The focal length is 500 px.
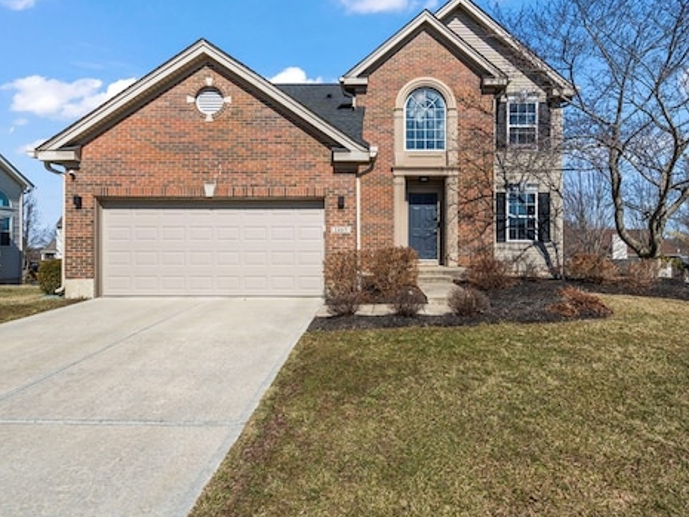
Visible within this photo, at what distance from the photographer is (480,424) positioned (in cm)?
402

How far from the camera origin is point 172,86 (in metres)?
11.3

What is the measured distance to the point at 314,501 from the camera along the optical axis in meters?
3.06

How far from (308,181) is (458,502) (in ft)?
29.2

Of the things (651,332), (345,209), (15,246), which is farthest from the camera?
(15,246)

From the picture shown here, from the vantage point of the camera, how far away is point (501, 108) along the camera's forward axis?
15.0 metres

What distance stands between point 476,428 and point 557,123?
12645 mm

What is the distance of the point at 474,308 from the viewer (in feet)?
26.1

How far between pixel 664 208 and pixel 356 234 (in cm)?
872

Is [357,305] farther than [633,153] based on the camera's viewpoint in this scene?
No

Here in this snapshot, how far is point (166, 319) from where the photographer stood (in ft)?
29.1

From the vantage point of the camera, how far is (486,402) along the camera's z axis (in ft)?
14.6

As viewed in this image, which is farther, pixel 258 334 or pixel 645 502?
pixel 258 334

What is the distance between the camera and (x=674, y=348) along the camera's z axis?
19.5 ft

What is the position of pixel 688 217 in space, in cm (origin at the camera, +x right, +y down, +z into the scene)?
(1807, -218, 2502)

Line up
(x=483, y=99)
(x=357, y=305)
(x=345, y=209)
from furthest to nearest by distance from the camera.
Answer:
(x=483, y=99)
(x=345, y=209)
(x=357, y=305)

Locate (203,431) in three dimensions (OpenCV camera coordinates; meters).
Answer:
(-1.14, 1.41, 4.18)

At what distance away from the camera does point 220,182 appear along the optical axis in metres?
11.2

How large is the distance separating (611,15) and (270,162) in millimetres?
9625

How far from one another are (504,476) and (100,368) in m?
4.81

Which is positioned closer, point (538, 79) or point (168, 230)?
point (168, 230)

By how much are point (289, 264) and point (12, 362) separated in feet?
18.9

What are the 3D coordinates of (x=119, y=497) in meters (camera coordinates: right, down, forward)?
(-1.40, 1.49, 3.25)
